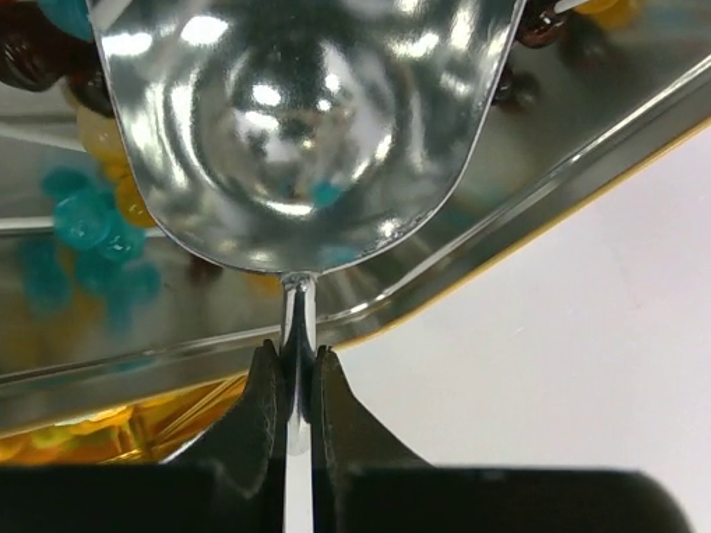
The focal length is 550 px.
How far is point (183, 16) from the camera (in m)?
0.09
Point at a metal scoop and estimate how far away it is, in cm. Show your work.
Position in the image: (306, 124)
Edge pixels: (116, 20), (435, 210)
Apparent size = √((435 - 116)² + (210 - 20)²) = 371 px
Physical size ≈ 6.7 cm
Depth = focal length × physical size / apparent size = 550 × 6.7 / 371 = 9.9 cm
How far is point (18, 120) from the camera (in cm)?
11.2
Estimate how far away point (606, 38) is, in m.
0.14
